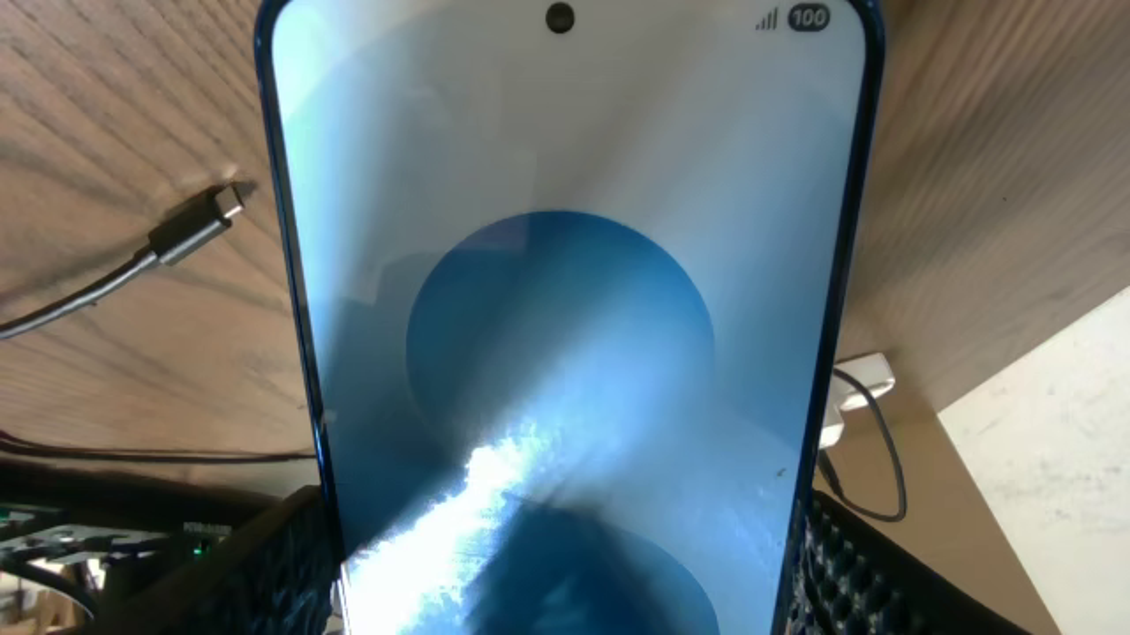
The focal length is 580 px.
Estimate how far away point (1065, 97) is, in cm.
21.6
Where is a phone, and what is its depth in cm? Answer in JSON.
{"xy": [571, 166], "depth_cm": 7.2}
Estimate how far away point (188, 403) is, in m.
0.278
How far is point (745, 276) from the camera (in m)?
0.076
